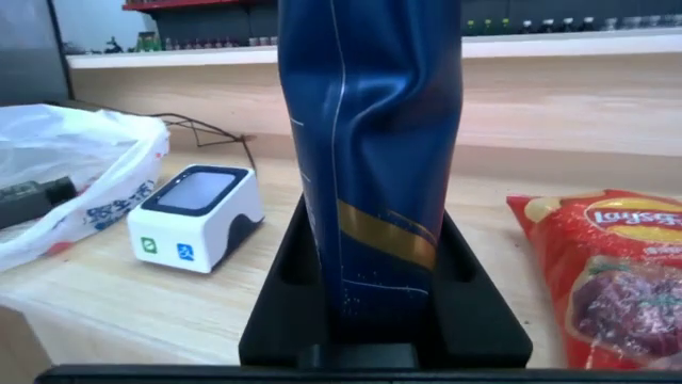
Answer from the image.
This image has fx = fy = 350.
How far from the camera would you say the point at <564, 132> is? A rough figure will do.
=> 546 millimetres
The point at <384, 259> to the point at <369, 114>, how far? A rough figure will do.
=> 30 millimetres
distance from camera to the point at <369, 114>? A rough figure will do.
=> 56 millimetres
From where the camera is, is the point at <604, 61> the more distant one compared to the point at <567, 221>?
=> yes
